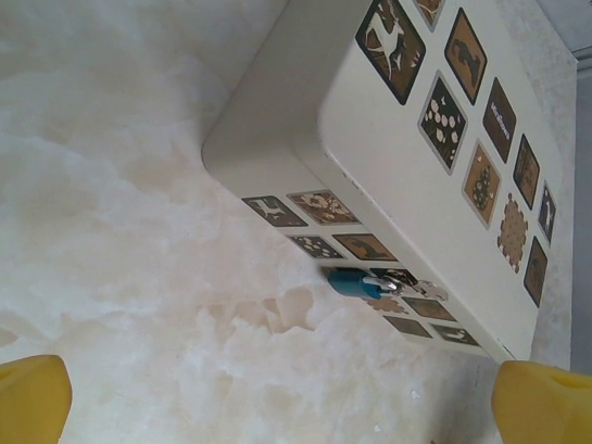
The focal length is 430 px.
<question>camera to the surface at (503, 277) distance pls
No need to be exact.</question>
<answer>Around 26 cm.</answer>
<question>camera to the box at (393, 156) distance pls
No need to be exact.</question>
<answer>Around 18 cm.</answer>
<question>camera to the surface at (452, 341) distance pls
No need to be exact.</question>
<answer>Around 30 cm.</answer>
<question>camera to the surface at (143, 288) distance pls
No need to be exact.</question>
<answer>Around 19 cm.</answer>
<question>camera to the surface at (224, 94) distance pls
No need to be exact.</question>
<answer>Around 23 cm.</answer>
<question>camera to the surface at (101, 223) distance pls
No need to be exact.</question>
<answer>Around 18 cm.</answer>
